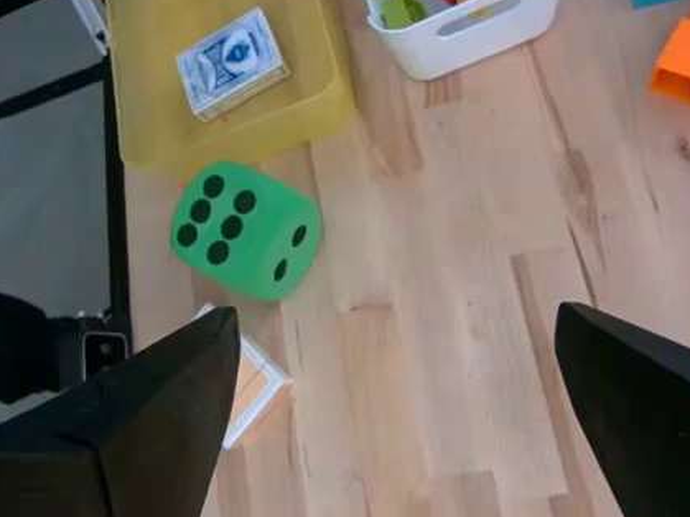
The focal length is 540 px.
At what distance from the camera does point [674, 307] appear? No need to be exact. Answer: roughly 0.33m
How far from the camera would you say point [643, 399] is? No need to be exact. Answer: roughly 0.08m
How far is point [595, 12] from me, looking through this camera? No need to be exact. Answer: roughly 0.38m
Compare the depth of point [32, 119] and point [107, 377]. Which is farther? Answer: point [32, 119]
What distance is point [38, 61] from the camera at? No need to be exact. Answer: roughly 1.84m
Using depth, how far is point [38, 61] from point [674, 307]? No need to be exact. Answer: roughly 2.09m
